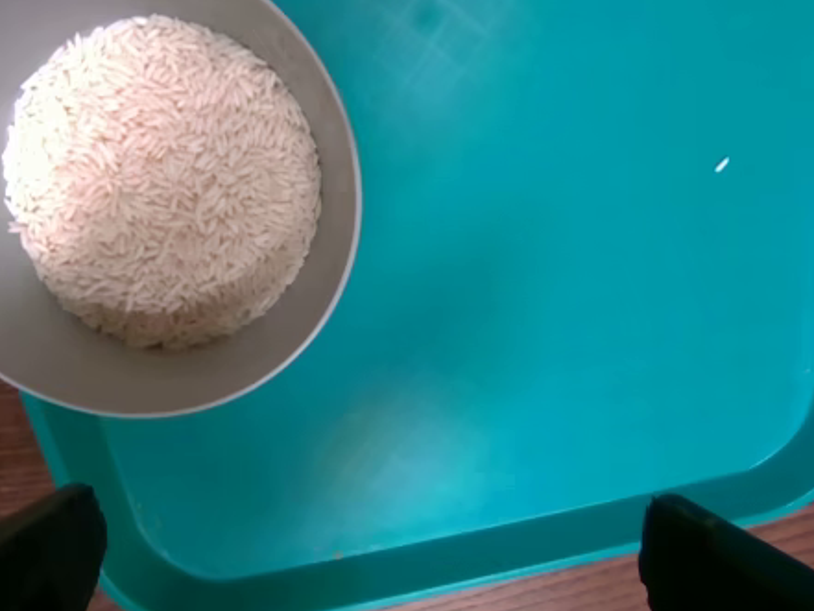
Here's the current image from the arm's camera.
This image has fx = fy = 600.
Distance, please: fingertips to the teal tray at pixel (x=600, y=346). roughly 15 cm
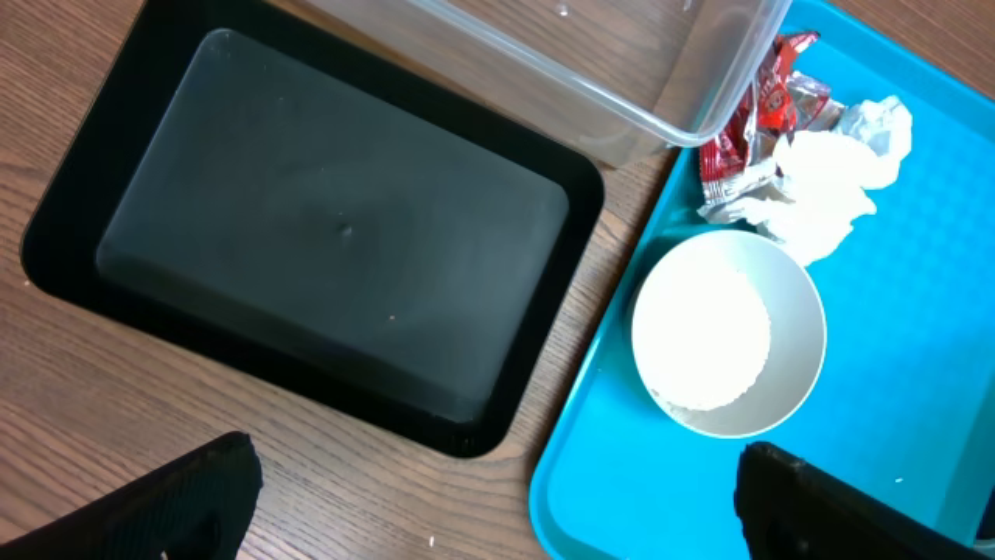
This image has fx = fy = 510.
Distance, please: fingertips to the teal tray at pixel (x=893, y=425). roughly 39 cm
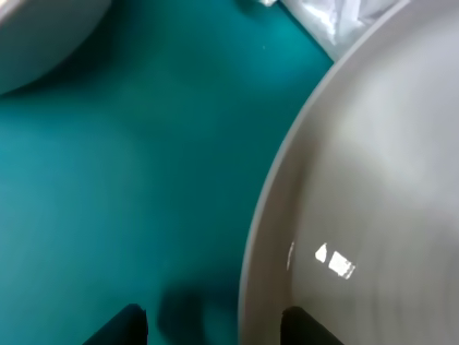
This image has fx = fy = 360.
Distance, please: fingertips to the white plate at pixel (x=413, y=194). roughly 7 cm
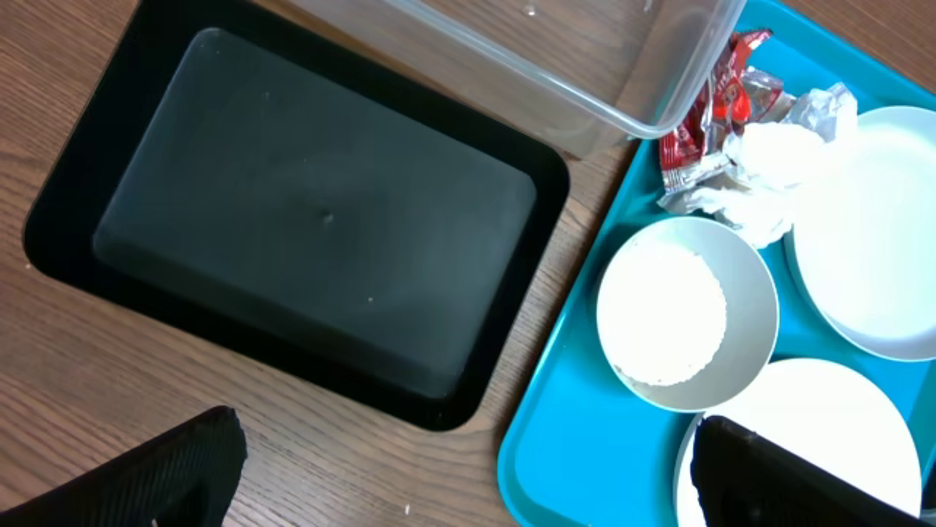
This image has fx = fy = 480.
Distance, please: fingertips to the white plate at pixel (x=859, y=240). roughly 40 cm
